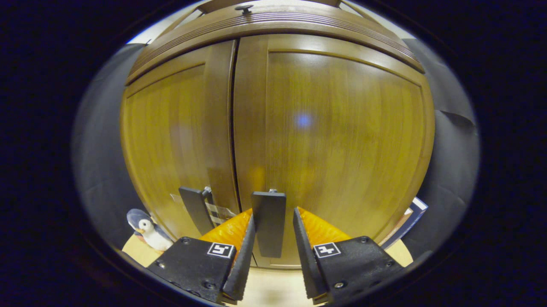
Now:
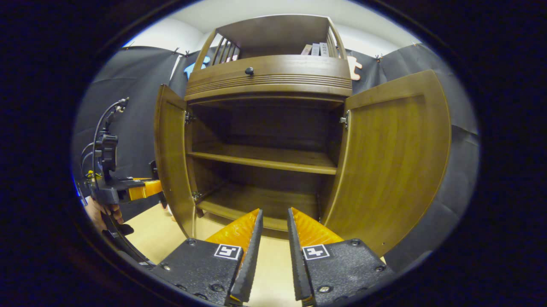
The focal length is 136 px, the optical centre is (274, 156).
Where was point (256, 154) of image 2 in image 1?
hidden
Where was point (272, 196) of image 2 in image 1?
hidden
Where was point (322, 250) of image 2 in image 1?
on the gripper
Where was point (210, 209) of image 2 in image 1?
hidden
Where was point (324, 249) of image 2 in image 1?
on the gripper
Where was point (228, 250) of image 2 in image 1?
on the gripper
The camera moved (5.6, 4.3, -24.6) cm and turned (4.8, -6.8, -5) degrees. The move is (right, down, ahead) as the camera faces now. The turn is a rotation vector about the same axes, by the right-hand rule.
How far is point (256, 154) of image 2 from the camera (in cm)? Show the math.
Match in image 1: hidden, so can't triangulate
Depth ≈ 47.8 cm
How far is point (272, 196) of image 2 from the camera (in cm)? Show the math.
Match in image 1: hidden, so can't triangulate
Depth ≈ 66.4 cm
